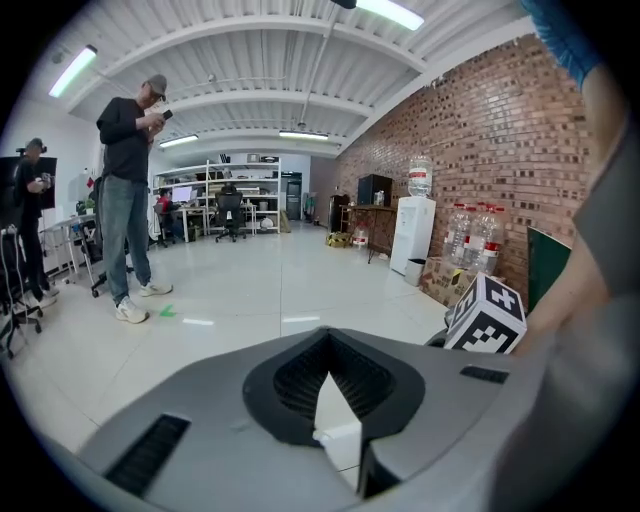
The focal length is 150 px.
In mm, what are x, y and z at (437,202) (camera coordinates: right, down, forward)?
(1298, -552, 1445)

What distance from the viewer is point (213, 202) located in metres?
3.509

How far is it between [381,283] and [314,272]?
27.24 inches

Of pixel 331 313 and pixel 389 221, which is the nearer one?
pixel 331 313

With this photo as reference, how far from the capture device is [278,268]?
64.16 inches

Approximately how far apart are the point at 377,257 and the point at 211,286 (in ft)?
7.105

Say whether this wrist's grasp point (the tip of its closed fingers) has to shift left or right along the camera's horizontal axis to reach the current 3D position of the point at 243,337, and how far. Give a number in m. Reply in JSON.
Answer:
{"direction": "left", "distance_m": 0.420}

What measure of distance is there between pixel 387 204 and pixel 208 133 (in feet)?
16.042

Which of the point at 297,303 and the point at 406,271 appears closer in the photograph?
the point at 297,303

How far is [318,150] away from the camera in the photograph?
420.1cm

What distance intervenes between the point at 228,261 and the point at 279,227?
7.978 ft

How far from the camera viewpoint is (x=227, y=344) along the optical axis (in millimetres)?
601

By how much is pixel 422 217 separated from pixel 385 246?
106.5 cm

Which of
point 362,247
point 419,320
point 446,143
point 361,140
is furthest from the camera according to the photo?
point 361,140

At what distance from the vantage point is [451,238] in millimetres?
1110

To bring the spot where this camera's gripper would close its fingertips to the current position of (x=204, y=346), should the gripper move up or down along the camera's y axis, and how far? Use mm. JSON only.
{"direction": "down", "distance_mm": 417}

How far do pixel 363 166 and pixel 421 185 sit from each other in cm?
198.7

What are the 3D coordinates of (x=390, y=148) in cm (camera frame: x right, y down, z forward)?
(110.2, -168.8, 209.7)

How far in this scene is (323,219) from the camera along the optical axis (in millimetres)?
6153

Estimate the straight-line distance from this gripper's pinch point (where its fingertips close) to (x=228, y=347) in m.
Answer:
0.784

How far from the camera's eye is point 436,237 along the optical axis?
1.498m

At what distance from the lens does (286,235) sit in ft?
12.777

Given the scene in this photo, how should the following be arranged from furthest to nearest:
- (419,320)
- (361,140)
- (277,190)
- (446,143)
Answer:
(277,190) → (361,140) → (446,143) → (419,320)

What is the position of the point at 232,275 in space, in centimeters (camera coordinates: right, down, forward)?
(-89.8, 24.4, 135.7)

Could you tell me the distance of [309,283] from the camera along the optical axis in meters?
1.336

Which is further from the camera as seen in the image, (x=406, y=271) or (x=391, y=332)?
(x=406, y=271)

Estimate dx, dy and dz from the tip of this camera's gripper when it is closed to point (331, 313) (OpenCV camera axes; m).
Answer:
(0.044, 0.351, 0.823)
